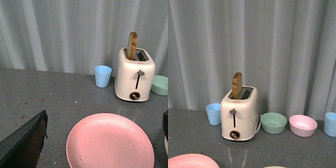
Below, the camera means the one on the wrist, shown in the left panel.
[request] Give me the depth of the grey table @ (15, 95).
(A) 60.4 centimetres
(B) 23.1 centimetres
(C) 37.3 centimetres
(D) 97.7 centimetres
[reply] A
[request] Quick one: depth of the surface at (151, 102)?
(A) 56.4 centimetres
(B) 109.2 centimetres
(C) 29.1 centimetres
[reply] A
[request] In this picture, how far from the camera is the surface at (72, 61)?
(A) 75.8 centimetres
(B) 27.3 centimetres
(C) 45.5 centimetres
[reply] A
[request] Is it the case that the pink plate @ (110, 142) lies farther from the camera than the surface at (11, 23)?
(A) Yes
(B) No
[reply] B
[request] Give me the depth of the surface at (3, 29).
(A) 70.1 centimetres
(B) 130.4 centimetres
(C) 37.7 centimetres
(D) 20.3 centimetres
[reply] A
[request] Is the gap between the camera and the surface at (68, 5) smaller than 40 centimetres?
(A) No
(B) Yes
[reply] A
